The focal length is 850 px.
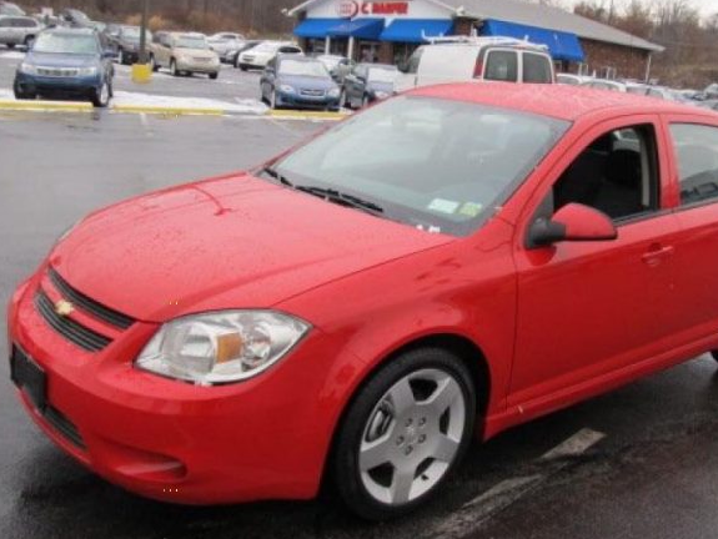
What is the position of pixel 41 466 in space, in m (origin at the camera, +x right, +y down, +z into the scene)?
(-1.30, 0.81, 3.60)

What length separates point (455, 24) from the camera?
41803 millimetres

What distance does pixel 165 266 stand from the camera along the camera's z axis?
126 inches

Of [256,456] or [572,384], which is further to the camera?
[572,384]

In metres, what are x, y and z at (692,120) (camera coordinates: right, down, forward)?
(1.87, -0.84, 4.60)

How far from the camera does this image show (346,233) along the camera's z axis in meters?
3.43

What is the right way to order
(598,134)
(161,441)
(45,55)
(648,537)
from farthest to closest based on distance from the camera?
(45,55) > (598,134) > (648,537) > (161,441)

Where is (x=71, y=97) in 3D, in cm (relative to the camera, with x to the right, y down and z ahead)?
(-645, -387, 1935)

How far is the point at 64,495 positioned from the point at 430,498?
1.43m

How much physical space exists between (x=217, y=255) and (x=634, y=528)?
78.6 inches

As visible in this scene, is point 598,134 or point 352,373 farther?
point 598,134

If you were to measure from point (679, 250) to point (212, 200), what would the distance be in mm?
2338

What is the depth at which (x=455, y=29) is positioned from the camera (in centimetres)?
4181

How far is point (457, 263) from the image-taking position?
10.9 feet

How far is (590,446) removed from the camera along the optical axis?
13.5 feet

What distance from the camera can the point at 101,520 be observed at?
3226 mm

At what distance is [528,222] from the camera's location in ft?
11.7

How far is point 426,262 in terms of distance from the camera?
3.25 meters

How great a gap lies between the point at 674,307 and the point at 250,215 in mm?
2245

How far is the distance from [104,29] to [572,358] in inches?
2122

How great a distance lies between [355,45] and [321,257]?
48.9 meters

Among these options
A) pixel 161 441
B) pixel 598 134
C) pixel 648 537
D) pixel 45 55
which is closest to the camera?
pixel 161 441

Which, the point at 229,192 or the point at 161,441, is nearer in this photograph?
the point at 161,441
